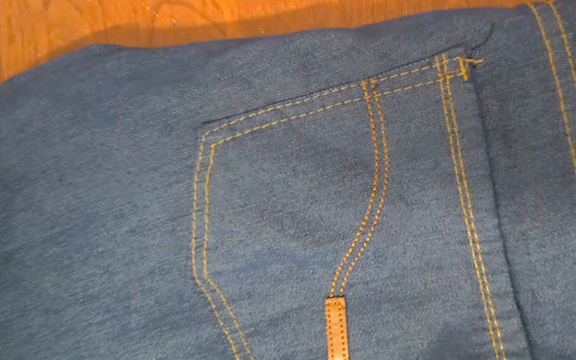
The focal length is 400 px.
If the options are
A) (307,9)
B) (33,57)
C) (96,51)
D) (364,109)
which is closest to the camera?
(364,109)

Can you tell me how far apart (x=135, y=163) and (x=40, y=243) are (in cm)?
7.1

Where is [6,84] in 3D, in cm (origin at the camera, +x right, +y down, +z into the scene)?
(-15.3, -5.1, 26.5)

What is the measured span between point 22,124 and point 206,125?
4.70 inches

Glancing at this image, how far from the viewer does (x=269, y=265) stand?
0.210 metres

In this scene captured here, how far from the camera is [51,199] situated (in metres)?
0.260

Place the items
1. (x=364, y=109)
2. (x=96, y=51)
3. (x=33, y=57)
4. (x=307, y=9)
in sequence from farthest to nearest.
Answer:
(x=33, y=57) → (x=96, y=51) → (x=307, y=9) → (x=364, y=109)

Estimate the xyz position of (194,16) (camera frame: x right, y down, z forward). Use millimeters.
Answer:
(-49, -86, 237)

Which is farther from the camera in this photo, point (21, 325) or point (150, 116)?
point (21, 325)

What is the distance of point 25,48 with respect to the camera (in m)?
0.275

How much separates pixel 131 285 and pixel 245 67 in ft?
0.411

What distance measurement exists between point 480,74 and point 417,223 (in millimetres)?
70

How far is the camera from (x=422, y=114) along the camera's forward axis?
177 millimetres

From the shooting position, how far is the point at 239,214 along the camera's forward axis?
216mm

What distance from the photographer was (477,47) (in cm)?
16.5

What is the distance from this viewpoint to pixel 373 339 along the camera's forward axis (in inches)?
7.53

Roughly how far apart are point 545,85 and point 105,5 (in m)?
0.243

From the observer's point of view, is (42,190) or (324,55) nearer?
(324,55)

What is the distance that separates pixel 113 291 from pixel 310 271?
11.1cm

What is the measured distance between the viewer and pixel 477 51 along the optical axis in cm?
16.5

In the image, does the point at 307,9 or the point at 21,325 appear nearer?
the point at 307,9

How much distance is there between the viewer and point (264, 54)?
8.02 inches

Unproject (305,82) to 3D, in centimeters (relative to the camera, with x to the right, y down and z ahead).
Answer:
(1.0, -4.5, 19.7)
